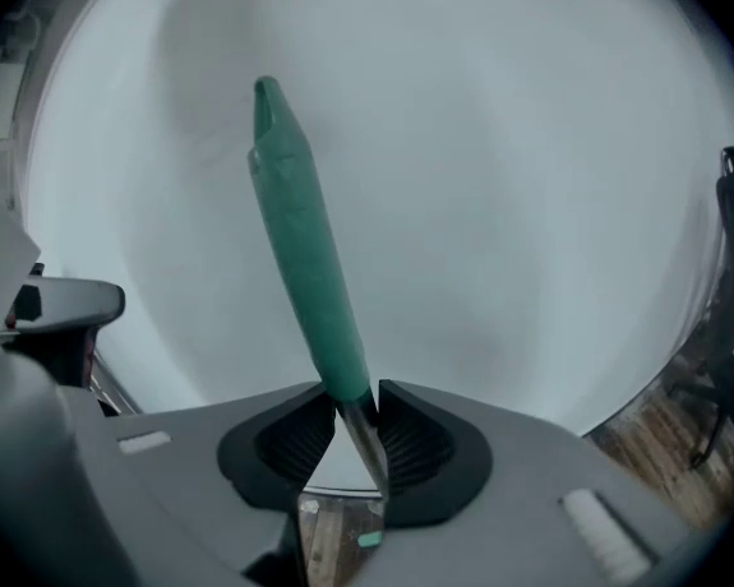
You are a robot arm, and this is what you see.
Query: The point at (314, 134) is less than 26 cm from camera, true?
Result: yep
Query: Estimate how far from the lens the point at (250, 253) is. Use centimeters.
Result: 19.4 cm
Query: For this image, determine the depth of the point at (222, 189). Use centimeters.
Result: 16.9 cm
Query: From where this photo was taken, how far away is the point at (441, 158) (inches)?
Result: 6.0 in
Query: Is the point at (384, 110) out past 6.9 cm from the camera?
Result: yep
